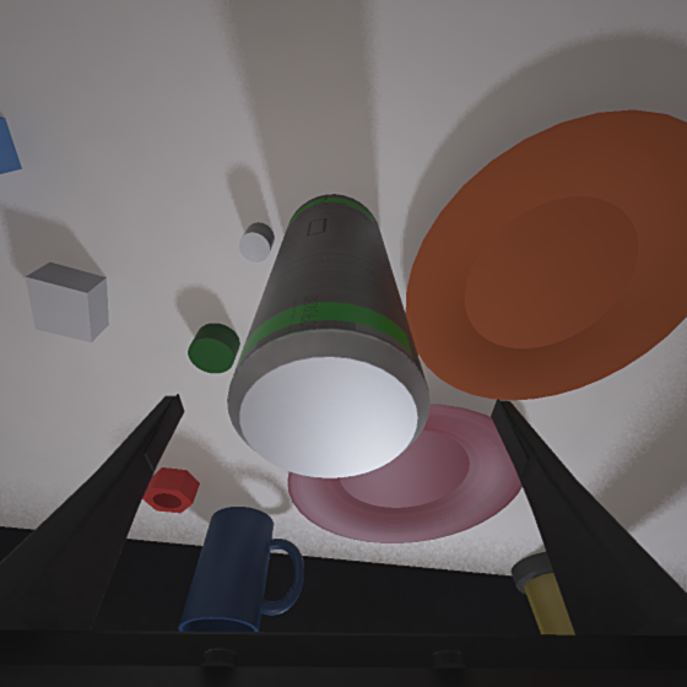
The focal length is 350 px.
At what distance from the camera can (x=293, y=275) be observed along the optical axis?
10.6 centimetres

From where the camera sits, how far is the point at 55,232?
19.3 cm

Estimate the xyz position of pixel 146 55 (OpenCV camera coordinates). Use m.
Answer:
(-0.084, -0.123, 0.150)

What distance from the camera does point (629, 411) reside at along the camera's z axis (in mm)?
284

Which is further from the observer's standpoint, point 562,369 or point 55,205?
point 562,369

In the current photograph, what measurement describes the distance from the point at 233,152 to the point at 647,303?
0.25 m

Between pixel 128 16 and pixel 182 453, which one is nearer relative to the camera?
pixel 128 16

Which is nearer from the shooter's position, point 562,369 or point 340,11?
point 340,11

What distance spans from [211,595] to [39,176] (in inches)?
12.68

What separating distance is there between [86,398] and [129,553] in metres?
0.44

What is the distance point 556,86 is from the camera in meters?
0.16

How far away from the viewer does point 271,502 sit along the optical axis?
355mm

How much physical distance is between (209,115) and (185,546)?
0.65 m

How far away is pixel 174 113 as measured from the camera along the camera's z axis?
162 millimetres

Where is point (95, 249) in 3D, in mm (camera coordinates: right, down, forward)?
(-141, -53, 199)

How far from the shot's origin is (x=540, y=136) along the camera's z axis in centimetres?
15.6

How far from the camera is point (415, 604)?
1.973ft
